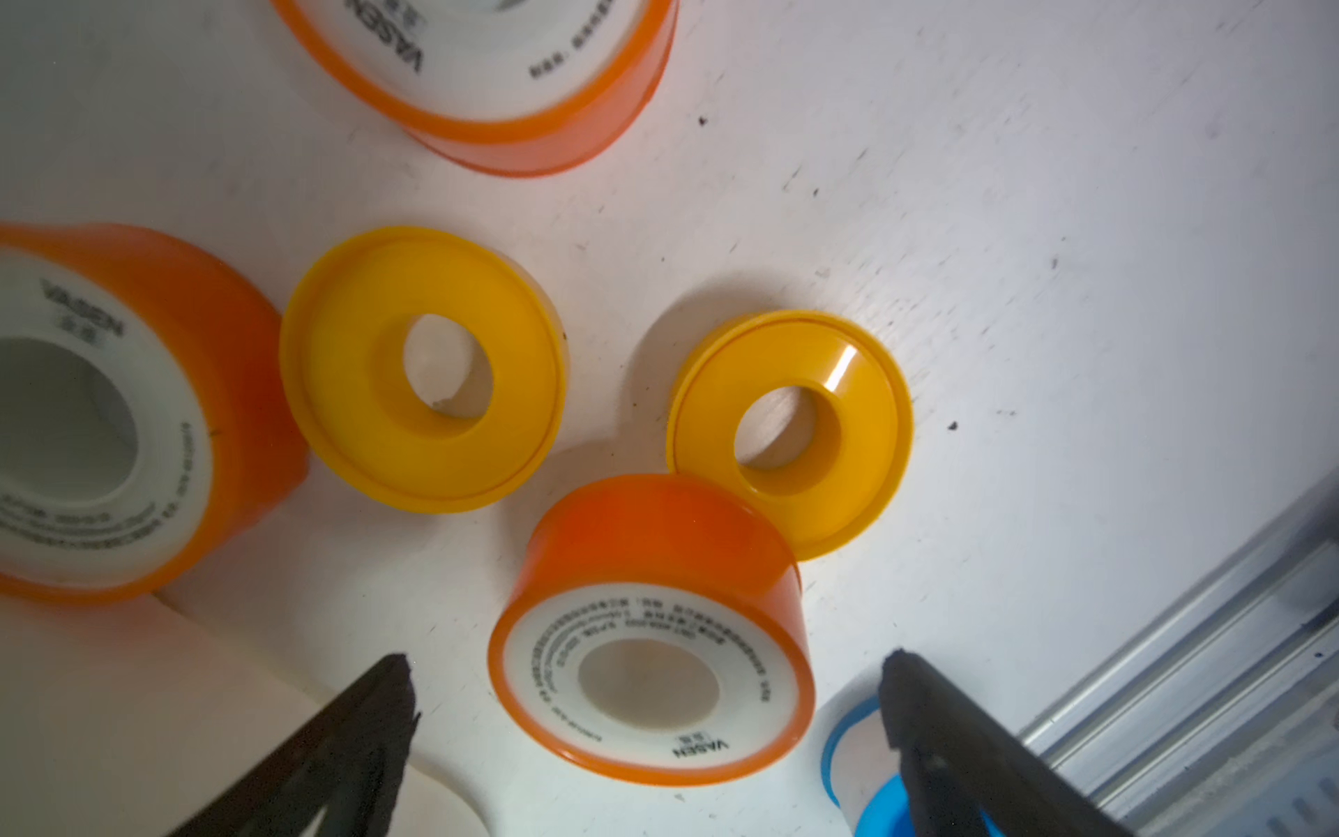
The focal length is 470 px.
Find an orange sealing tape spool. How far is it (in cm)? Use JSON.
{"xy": [150, 440], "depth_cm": 9.2}
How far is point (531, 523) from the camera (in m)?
0.125
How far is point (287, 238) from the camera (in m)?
0.104
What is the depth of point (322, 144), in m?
0.100
